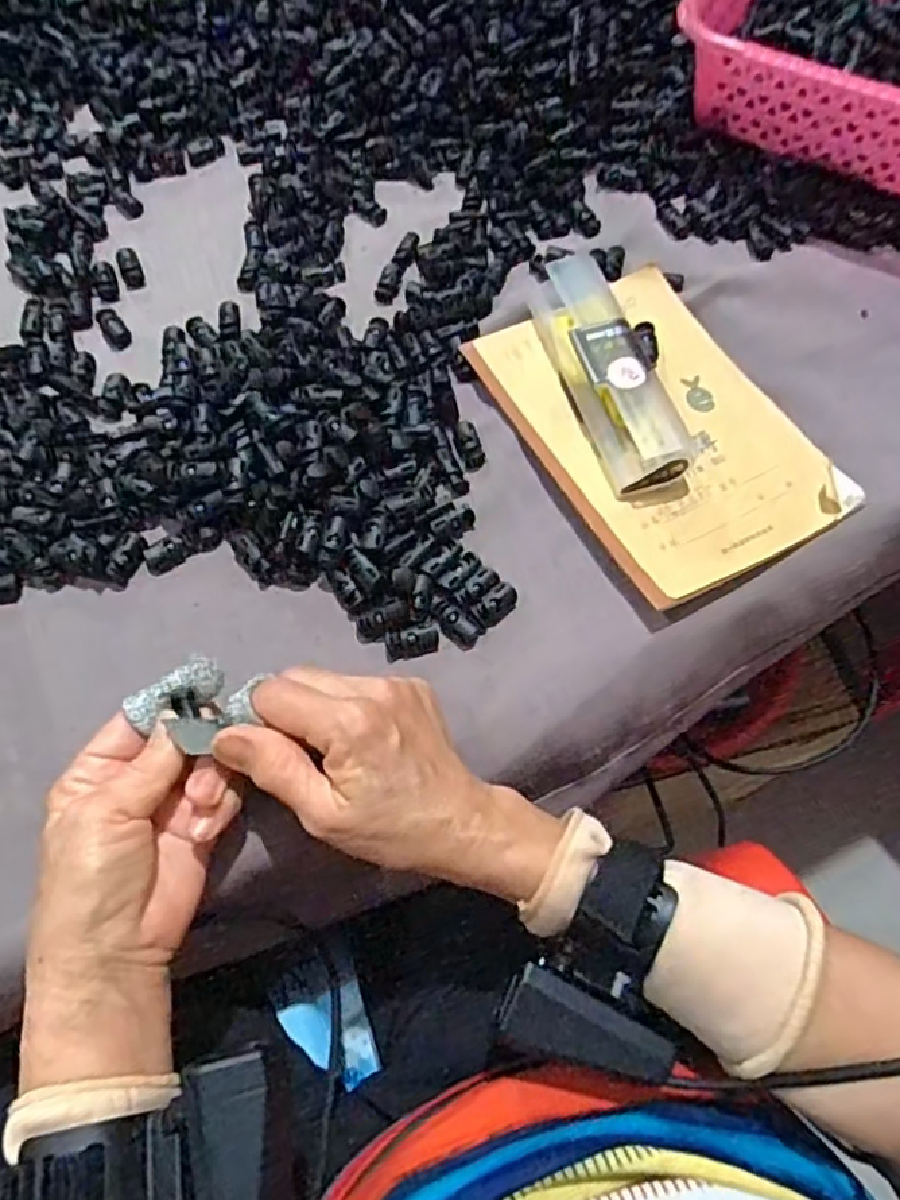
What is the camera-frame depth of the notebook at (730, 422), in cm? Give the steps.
Opposite edges: (530, 319), (729, 582)
Real size across the line of sight: about 19.5 cm
Apparent size = sqrt((729 - 530)^2 + (582 - 319)^2) = 330 px
Focal length: about 770 px
Distance from the camera = focal length * real size / apparent size = 770 * 19.5 / 330 = 45.5 cm
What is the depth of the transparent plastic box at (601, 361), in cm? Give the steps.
Opposite edges: (553, 259), (660, 486)
Real size across the line of sight: about 14.7 cm
Apparent size = sqrt((660 - 553)^2 + (486 - 259)^2) = 251 px
Distance from the camera = focal length * real size / apparent size = 770 * 14.7 / 251 = 45.1 cm
